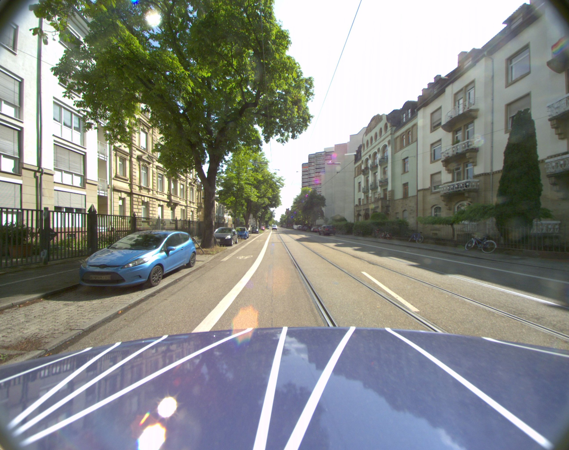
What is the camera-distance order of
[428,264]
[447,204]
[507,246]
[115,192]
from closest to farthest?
[428,264], [507,246], [115,192], [447,204]

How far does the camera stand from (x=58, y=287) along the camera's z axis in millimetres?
5218

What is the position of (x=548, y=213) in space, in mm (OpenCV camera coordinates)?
(14586, -736, 11089)

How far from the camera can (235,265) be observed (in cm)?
873

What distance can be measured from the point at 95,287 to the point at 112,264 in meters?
0.57

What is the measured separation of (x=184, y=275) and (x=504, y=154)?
17.1m

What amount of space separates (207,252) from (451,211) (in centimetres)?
2280

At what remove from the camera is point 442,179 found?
2138 centimetres

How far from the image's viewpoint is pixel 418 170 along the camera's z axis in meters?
24.6

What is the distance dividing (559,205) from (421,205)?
11909 mm

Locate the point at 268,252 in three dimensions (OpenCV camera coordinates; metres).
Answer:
(-1.06, 1.56, 12.40)

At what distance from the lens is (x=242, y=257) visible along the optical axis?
428 inches

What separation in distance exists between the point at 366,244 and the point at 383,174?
19.4 meters

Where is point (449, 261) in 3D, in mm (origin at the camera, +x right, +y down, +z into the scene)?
(7720, 1616, 9424)

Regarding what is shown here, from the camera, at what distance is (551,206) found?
499 inches

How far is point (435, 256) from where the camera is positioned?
10894 millimetres

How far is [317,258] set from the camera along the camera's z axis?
9932mm

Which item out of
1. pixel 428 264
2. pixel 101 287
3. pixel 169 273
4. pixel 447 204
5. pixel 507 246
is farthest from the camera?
pixel 447 204

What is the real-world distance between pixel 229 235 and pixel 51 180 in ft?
37.4

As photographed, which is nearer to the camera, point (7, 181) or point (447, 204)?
point (7, 181)

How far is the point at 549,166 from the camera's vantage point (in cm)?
1217

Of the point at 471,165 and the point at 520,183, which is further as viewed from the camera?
the point at 471,165

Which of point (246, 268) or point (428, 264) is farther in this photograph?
point (428, 264)
